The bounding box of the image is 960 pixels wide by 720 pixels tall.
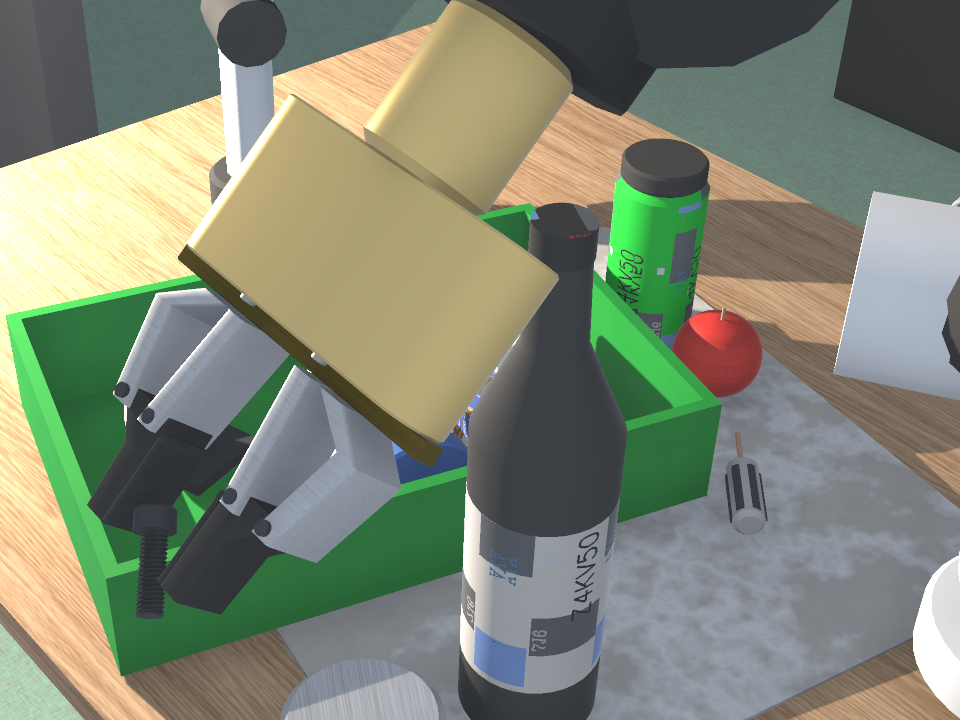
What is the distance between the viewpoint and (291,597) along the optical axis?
84.4cm

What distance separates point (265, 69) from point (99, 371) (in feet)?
0.936

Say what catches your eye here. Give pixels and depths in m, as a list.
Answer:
- jar [658, 231]: 1.003 m
- screwdriver [745, 493]: 0.929 m

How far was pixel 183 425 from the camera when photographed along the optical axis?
426 mm

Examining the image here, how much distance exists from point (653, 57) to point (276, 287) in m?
0.119

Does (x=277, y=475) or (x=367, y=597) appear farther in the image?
(x=367, y=597)

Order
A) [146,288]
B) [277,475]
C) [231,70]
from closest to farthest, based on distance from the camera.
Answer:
1. [277,475]
2. [146,288]
3. [231,70]

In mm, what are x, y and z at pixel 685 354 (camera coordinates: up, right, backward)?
(4, 140, -1016)

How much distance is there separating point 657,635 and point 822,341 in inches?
13.27

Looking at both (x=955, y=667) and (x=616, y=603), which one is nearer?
(x=955, y=667)

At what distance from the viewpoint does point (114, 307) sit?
0.985 m

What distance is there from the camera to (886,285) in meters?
0.768

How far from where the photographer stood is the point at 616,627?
863 millimetres

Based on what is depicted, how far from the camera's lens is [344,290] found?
0.399 meters

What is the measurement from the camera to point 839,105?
3271mm

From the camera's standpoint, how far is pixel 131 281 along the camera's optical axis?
1137 millimetres

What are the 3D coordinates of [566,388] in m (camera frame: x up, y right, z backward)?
(-0.013, 0.039, -0.673)

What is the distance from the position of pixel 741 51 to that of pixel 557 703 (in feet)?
1.517
